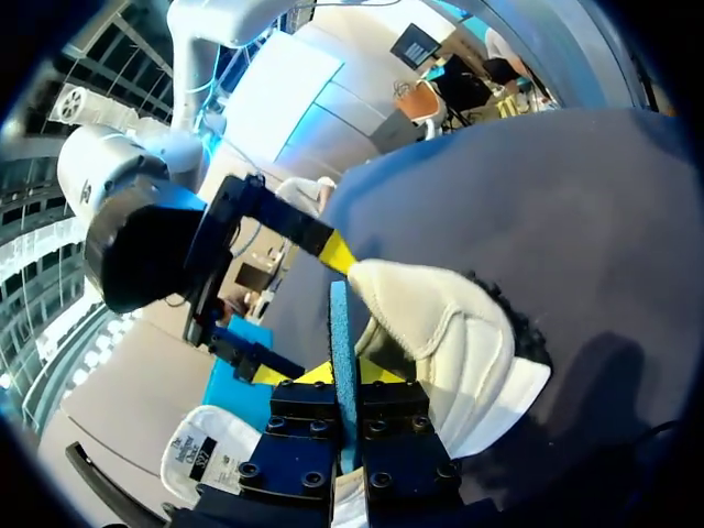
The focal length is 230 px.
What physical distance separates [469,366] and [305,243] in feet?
0.354

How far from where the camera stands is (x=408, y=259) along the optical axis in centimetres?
28.4

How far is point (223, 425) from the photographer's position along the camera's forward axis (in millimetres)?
111

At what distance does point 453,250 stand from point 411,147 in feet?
1.103

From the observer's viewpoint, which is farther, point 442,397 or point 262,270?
point 262,270

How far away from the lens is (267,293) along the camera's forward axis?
1.638m

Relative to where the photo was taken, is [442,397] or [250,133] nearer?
[442,397]

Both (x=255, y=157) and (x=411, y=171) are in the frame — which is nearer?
(x=411, y=171)

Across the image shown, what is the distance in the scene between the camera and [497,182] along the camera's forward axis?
0.658 ft

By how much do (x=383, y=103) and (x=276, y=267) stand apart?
162.3 cm

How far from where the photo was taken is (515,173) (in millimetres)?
180

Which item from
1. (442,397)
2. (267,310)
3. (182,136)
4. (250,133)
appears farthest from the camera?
(250,133)

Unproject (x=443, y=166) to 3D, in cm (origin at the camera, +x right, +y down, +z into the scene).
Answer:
(14.2, -15.5, 30.9)

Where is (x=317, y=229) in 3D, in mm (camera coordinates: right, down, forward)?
(-19, -23, 133)

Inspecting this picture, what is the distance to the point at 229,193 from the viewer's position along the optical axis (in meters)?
0.122

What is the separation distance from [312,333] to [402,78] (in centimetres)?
219.8

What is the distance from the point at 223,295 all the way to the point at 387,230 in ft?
6.734

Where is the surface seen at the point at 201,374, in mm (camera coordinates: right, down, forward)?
(-1422, 1010, 1730)

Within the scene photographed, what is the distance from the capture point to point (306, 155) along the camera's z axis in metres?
1.823

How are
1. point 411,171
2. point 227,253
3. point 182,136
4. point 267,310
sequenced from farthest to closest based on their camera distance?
point 267,310 > point 411,171 > point 182,136 > point 227,253

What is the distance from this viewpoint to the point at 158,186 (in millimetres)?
112

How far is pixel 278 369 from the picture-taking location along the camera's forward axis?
15.4 cm

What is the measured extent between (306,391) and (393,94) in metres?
2.113
